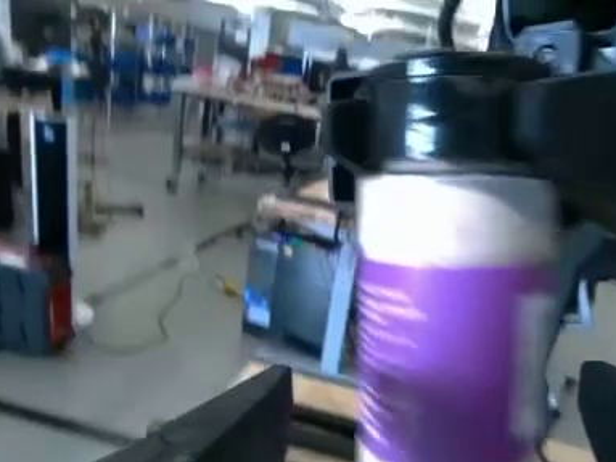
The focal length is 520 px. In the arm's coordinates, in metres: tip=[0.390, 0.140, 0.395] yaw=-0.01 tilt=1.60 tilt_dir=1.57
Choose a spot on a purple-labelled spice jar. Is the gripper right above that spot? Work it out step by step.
Purple-labelled spice jar: pixel (457, 348)
Spot straight below the gripper: (415, 453)
Offset right in the image ~ 0.005 m
Offset up in the image ~ 0.007 m
Image right, in the arm's axes = (cos(yaw), sin(yaw)) = (cos(-0.01), sin(-0.01)) = (1.000, -0.010)
Image up, in the arm's axes = (-sin(yaw), cos(yaw)) = (0.010, 1.000)
Move = offset right * image right + offset up * image up = 0.005 * (1.000, -0.010) + 0.007 * (0.010, 1.000) = (0.005, 0.007) m
Goal = tip + move = (0.390, 0.140) + (0.005, 0.007) = (0.395, 0.147) m
Length of the move = sqrt(0.005**2 + 0.007**2) = 0.009 m
Lined up (within 0.02 m)? 0.009 < 0.02, so yes
